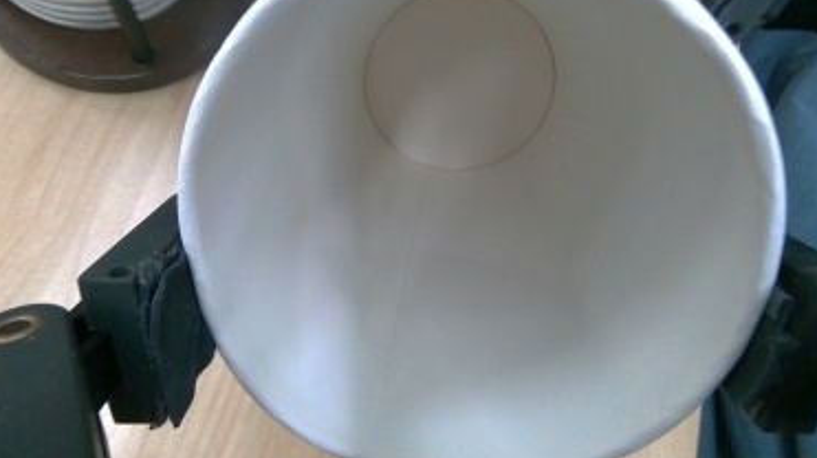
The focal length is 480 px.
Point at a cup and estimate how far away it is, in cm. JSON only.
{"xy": [472, 208], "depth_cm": 13.5}
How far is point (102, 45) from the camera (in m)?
0.18
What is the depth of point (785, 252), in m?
0.07
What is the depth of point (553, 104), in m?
0.13
